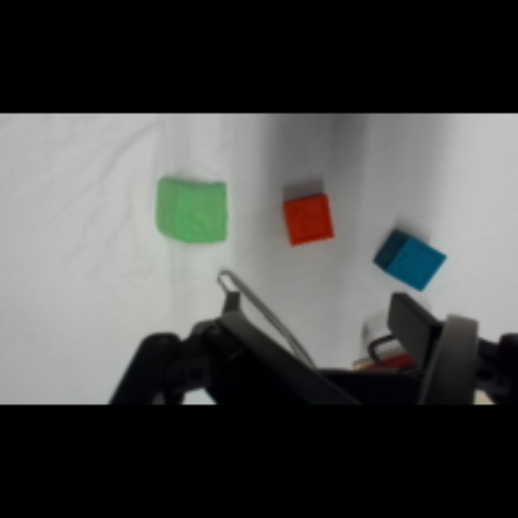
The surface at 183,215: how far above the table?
Its height is 5 cm.

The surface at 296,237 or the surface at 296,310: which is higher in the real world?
It's the surface at 296,237.

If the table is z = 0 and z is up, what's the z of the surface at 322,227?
It's 5 cm up.

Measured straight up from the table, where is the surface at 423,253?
It's 5 cm up.

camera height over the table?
The camera is at 42 cm.

